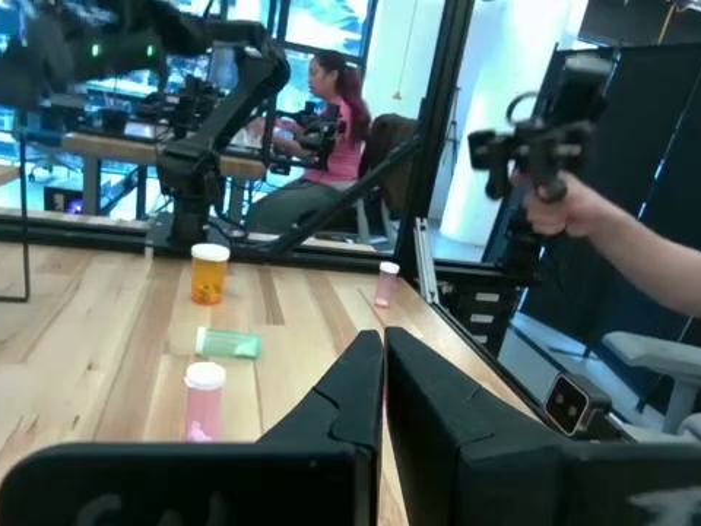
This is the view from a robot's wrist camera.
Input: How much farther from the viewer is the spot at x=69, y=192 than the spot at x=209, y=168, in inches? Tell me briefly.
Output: It's 67.4 inches deeper.
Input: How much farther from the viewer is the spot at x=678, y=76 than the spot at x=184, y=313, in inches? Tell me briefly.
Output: It's 73.9 inches deeper.
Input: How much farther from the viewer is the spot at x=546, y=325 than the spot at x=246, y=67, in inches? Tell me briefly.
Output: It's 93.7 inches deeper.
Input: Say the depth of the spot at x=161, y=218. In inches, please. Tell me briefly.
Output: I'd say 31.1 inches.
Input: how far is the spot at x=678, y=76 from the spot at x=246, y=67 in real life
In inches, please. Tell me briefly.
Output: 99.3 inches
